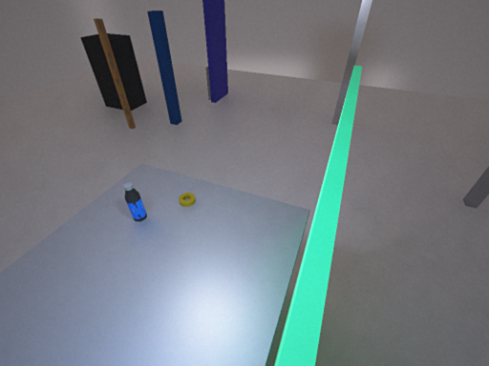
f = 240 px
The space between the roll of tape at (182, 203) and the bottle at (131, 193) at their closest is 132 millimeters.
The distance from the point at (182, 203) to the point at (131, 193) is 205 millimeters.
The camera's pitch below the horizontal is 40°.
